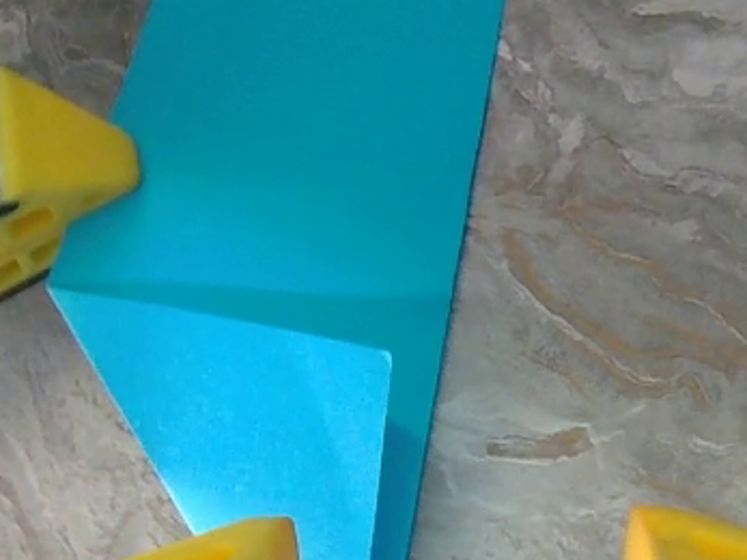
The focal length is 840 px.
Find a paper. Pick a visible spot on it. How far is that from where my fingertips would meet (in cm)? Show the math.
Where the fingertips would meet: pixel (462, 554), depth ≈ 9.3 cm
Paper: pixel (300, 190), depth ≈ 21.0 cm
Forward = object depth − fingertip depth = 21.0 − 9.3 = 11.7 cm
Right of the fingertips ≈ -3.9 cm
Down from the fingertips ≈ -4.7 cm
Straight-line distance = √(forward² + right² + down²) = √(11.7² + (-3.9)² + (-4.7)²) = 13.2 cm
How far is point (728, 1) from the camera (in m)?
0.189
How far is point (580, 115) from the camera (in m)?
0.199
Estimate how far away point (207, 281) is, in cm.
20.4
